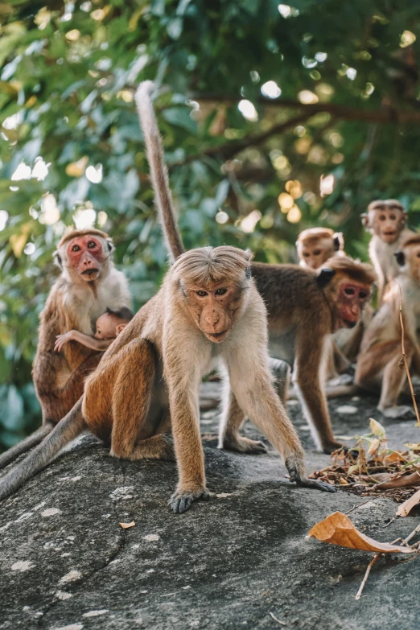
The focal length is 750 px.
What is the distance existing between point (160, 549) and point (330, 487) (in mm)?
1126

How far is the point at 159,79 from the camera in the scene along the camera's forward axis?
6566 mm

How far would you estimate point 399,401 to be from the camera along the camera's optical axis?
6863mm

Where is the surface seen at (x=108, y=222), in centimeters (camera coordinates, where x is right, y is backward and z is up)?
(-113, -836, 103)

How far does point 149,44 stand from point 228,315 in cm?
387

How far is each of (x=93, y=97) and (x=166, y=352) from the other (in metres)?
3.39

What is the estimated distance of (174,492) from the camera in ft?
13.1

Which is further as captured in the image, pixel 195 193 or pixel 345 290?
pixel 195 193

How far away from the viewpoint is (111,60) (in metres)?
7.20

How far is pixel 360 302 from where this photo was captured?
19.5ft

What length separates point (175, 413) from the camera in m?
4.02

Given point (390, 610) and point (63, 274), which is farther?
point (63, 274)

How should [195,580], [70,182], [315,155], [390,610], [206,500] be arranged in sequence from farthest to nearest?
[315,155] > [70,182] > [206,500] > [195,580] > [390,610]

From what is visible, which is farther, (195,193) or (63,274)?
(195,193)

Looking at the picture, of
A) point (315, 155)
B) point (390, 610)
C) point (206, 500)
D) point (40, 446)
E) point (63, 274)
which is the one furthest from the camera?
point (315, 155)

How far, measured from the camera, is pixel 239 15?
6117 mm

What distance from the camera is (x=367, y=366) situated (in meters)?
7.00

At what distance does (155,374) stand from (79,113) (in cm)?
335

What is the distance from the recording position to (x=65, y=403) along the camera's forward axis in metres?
5.50

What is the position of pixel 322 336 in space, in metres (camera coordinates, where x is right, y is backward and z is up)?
(0.88, -5.89, -0.17)

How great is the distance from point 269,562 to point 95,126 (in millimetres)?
4971

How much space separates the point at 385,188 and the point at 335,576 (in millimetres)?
6926

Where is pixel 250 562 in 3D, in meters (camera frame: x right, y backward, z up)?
(0.17, -3.15, -1.04)
